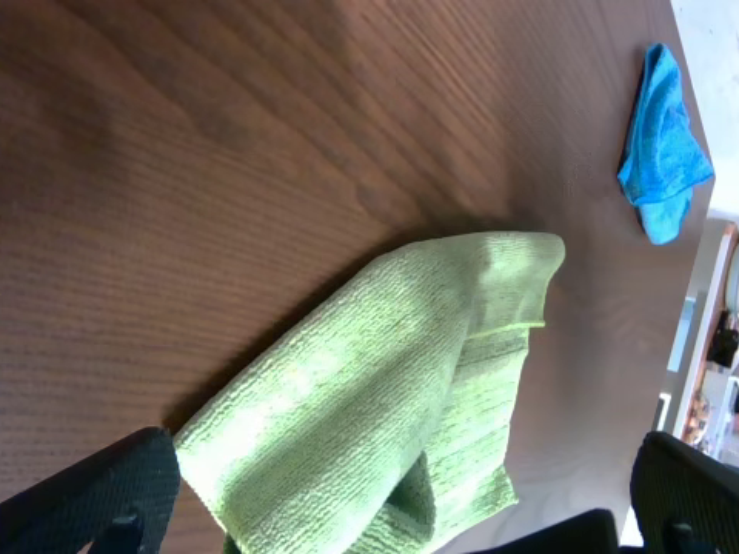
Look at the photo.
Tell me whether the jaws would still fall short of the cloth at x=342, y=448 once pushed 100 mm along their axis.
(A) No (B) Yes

(A) No

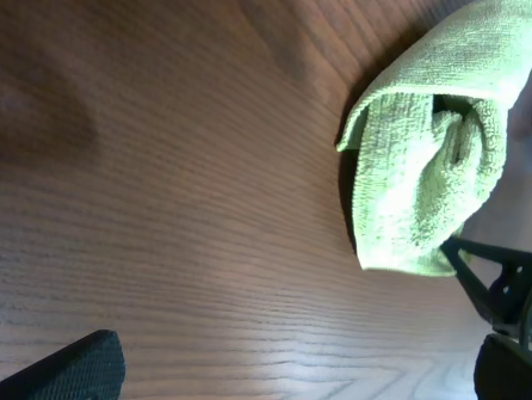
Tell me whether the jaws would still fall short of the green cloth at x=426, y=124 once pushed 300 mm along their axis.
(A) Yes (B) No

(B) No

